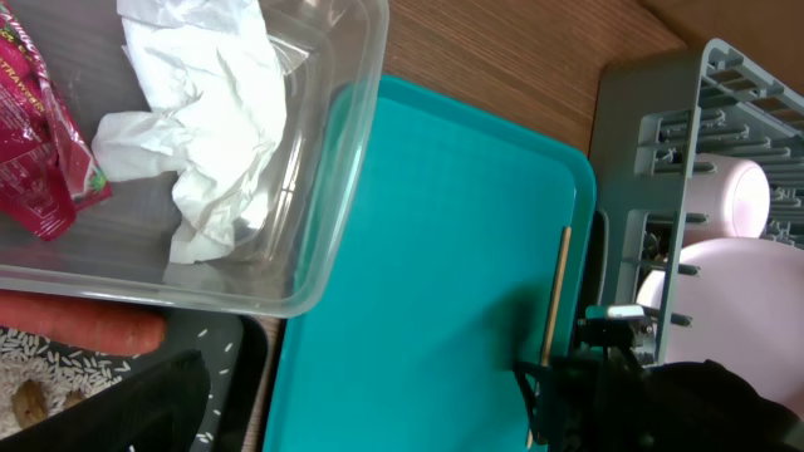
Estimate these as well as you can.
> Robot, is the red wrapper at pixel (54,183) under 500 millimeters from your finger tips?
Yes.
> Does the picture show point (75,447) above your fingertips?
No.
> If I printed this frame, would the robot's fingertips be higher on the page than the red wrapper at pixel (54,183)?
No.
